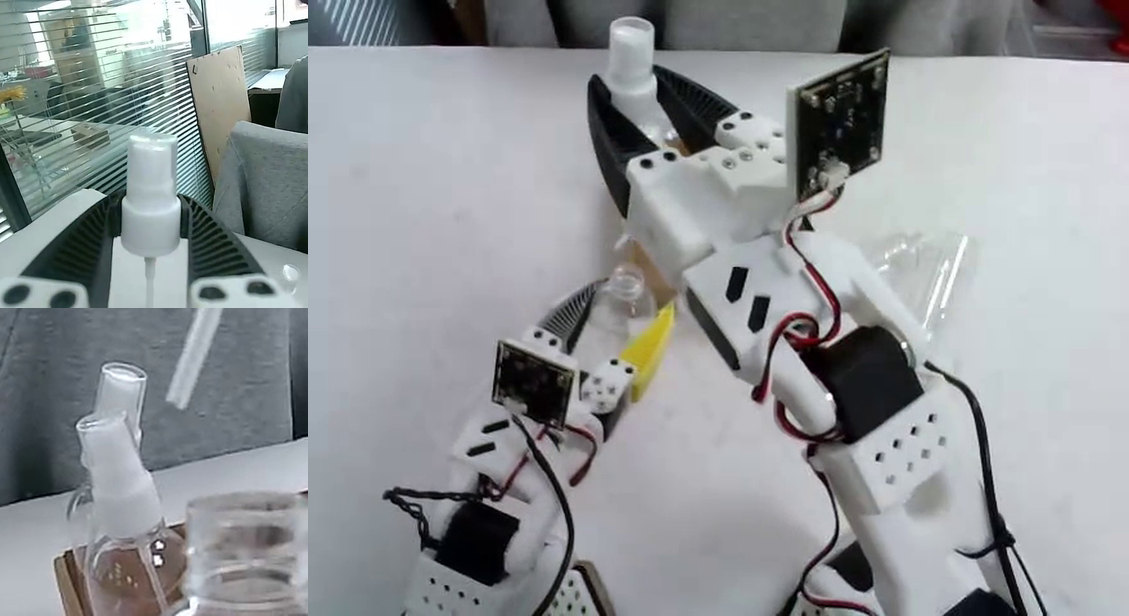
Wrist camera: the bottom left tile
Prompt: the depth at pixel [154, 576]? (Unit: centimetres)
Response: around 29.2 centimetres

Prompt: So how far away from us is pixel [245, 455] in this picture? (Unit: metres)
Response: around 0.530 metres

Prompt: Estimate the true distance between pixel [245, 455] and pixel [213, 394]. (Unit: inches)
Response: around 2.0 inches

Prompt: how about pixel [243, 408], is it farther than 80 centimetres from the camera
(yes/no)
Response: no

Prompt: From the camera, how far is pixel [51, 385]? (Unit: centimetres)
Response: around 49.8 centimetres

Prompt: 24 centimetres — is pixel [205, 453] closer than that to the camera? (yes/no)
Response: no

